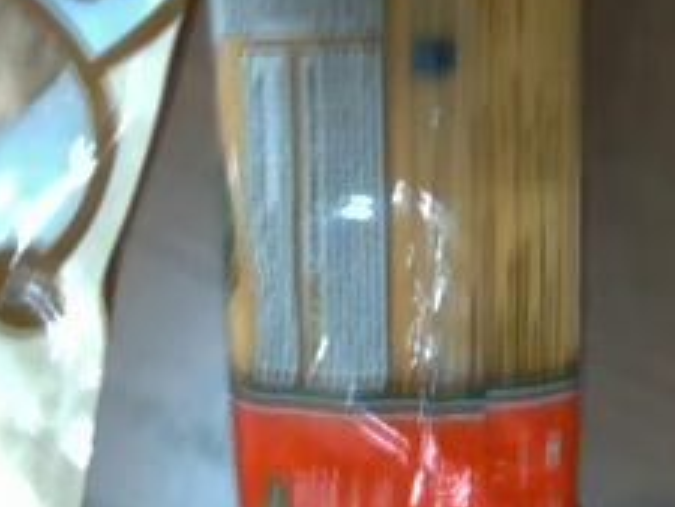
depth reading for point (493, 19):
212 millimetres
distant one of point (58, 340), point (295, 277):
point (58, 340)
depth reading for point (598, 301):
251 millimetres
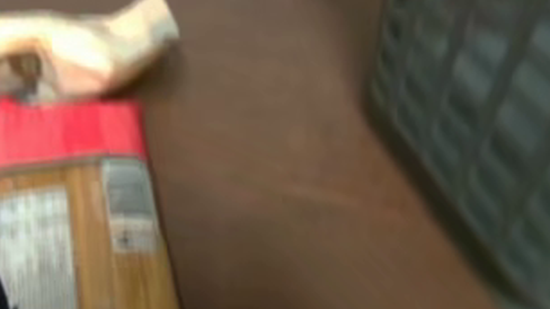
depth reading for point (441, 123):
327 millimetres
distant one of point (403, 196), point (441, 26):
point (403, 196)
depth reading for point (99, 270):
284 millimetres
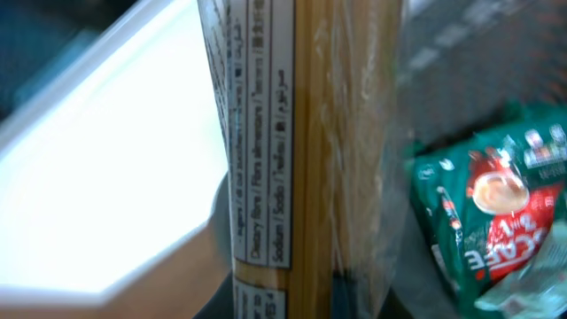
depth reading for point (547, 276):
303 millimetres
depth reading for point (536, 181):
319 millimetres
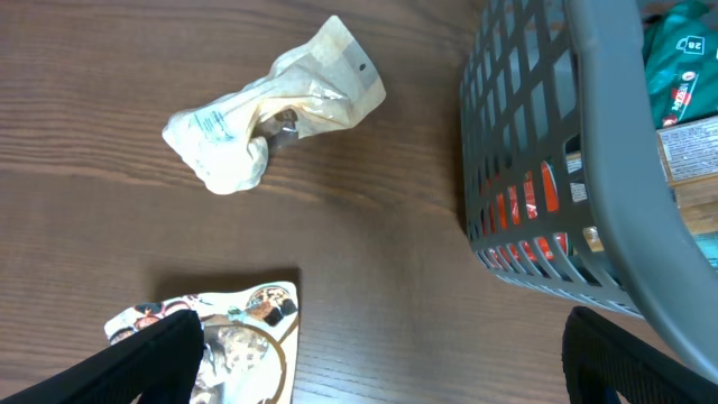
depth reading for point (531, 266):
209 millimetres
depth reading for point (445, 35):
421 millimetres
